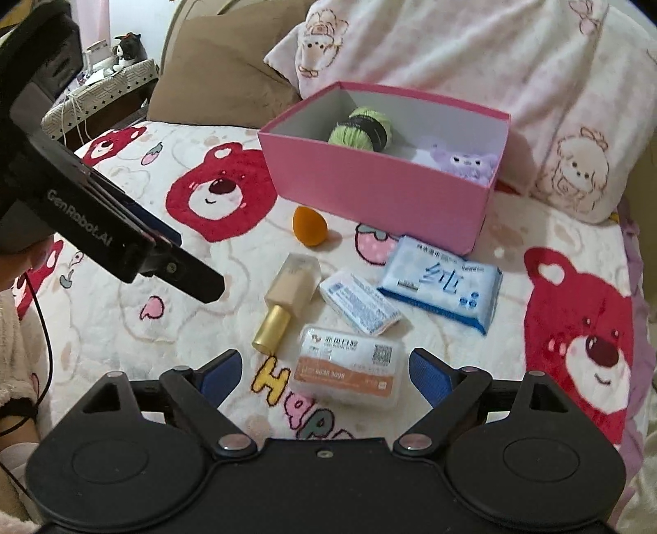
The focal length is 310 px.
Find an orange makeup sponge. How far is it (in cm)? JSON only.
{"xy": [308, 225], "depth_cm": 35.1}
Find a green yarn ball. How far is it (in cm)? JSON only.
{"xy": [348, 136], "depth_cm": 39.5}
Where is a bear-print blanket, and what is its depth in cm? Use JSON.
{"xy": [562, 319], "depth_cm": 26.0}
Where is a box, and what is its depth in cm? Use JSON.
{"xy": [395, 192], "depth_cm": 30.7}
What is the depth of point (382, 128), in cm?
40.9
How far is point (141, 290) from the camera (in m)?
0.349
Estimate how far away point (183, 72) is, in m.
0.616
